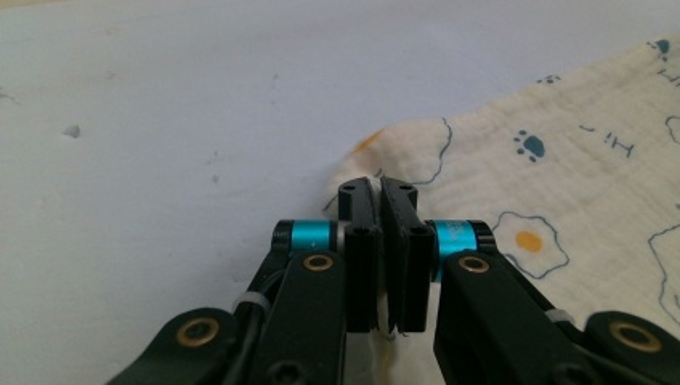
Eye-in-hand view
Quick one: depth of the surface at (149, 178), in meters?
0.126 meters.

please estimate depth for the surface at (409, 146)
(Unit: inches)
5.5 inches.

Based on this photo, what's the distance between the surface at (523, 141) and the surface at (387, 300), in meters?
0.117 meters.

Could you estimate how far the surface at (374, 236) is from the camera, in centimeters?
7.8 centimeters.

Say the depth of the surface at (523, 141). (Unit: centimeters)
16.3 centimeters.

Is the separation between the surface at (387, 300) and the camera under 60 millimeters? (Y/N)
N.

